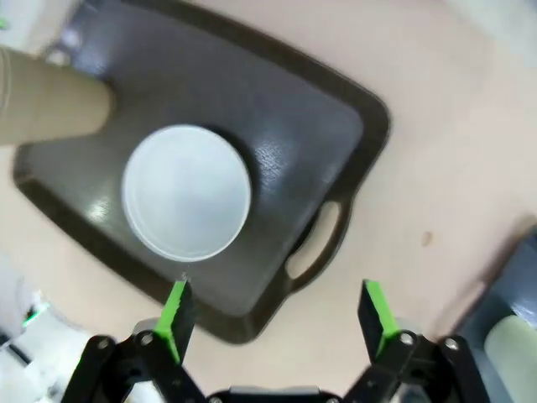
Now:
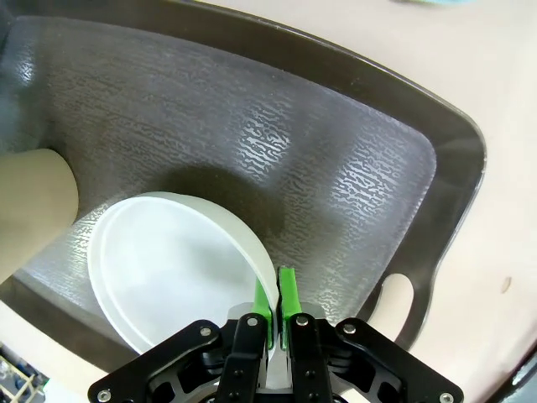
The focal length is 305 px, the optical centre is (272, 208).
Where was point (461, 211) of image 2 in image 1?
[373, 156]
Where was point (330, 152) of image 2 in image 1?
[293, 114]
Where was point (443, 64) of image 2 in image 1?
[374, 70]
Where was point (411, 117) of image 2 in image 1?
[346, 98]
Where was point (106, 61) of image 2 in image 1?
[168, 42]
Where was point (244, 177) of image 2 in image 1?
[239, 123]
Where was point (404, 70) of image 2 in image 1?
[347, 71]
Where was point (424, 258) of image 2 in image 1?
[348, 187]
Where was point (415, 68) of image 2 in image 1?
[354, 71]
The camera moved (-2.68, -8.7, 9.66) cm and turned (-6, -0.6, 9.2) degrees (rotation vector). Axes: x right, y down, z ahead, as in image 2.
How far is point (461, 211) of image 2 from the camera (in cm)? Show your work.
In image 1: (373, 156)
Lens distortion: too large to triangulate
Estimated depth ~ 15.0 cm
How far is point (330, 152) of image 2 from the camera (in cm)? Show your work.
In image 1: (293, 114)
Lens distortion: small
Corrected for the turn = (293, 114) rotated by (6, 0.6, -9.2) degrees = (279, 75)
Parallax in y = 75 - 152 = -77 px
Pixels from centre = 75 - 208 = -133 px
Depth = (focal length * move down - pixels from centre * move ahead) / parallax = (305 * (-8.7) - (-133) * 9.66) / (-77) = (-2653.5 - (-1284.78)) / (-77) = -1368.72 / (-77) = 17.8 cm
